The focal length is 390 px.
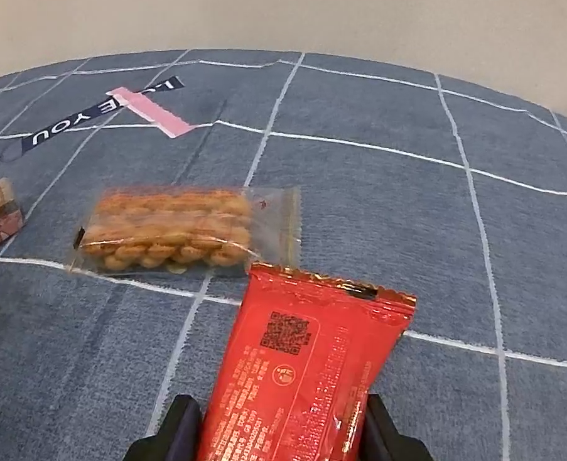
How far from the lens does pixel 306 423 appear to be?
0.10 m

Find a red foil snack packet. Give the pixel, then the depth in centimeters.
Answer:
[296,420], 9.8 centimeters

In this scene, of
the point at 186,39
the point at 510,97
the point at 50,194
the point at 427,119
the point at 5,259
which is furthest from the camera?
the point at 186,39

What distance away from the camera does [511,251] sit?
6.82 inches

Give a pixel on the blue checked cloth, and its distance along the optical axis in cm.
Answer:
(529, 289), 15.6 cm

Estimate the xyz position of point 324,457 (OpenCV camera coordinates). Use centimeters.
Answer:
(1.2, 6.0, 9.0)

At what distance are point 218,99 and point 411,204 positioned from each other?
162mm

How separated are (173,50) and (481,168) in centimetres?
32.3

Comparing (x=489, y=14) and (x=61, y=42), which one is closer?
(x=489, y=14)

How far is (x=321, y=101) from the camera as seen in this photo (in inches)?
10.73

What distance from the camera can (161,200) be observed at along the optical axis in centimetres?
16.7

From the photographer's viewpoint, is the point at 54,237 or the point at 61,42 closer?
the point at 54,237

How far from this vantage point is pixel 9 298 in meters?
0.15

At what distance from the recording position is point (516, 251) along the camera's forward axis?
0.17 metres

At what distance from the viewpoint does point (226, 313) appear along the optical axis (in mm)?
145

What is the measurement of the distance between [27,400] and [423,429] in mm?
148

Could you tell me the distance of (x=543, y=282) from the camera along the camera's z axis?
0.16 metres

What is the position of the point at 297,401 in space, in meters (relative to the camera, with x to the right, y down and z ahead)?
(0.004, 0.048, 0.102)

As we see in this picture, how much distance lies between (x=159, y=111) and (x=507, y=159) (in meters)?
0.25
